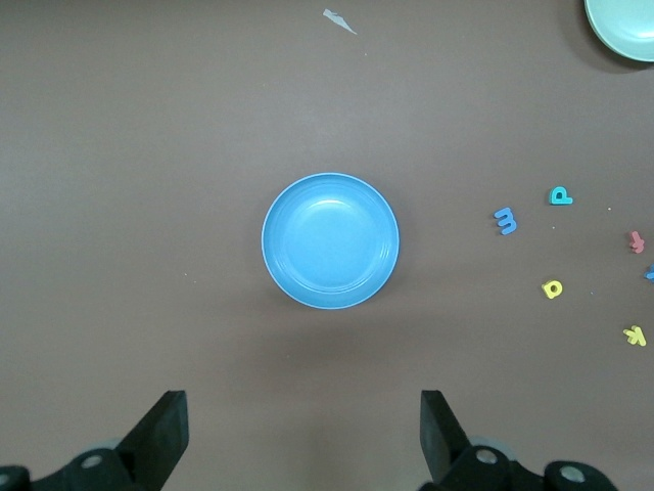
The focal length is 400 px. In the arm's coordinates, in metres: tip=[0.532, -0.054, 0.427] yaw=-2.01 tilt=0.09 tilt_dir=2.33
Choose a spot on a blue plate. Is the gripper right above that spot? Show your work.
Blue plate: pixel (330, 235)
Spot straight below the gripper: (332, 242)
Gap right in the image ≈ -0.003 m
Gap up in the image ≈ 0.009 m
Image right, in the arm's axes = (cos(yaw), sin(yaw)) = (cos(-2.01), sin(-2.01)) = (-0.425, -0.905)
Image up, in the arm's axes = (-sin(yaw), cos(yaw)) = (0.905, -0.425)
Move = gap right · image right + gap up · image up = -0.003 · (-0.425, -0.905) + 0.009 · (0.905, -0.425) = (0.009, -0.001) m
New position = tip + move = (0.532, -0.054) + (0.009, -0.001) = (0.541, -0.055) m
Distance to move = √(0.009² + (-0.001)²) = 0.009 m
Lined up (within 0.02 m)? 0.009 < 0.02, so yes
